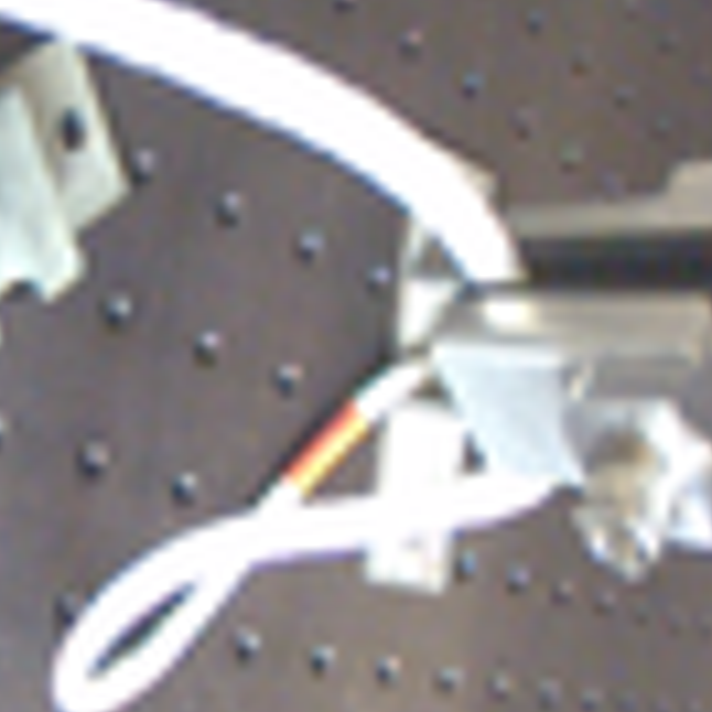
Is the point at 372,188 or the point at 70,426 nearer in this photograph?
the point at 70,426

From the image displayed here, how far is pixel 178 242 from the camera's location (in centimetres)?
24.8

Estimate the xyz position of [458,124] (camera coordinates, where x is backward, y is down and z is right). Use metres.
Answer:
(-0.312, -0.048, 0.029)

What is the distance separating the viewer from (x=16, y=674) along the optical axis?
224 millimetres

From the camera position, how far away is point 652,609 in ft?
1.282

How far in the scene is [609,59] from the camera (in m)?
0.363

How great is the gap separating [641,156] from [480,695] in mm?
148

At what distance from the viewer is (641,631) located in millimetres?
386

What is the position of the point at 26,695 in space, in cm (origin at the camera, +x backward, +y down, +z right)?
(-22.6, 5.4, -6.8)

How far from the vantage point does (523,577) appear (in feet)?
1.110

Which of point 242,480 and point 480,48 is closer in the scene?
point 242,480

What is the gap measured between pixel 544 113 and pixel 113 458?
0.165 m

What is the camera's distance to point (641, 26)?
1.233 feet

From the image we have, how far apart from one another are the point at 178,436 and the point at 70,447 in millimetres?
28

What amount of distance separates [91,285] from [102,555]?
1.72 inches

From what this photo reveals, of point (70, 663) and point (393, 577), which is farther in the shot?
point (393, 577)

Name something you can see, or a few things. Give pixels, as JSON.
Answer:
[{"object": "cable", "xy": [59, 5]}]

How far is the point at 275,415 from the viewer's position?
0.884 ft
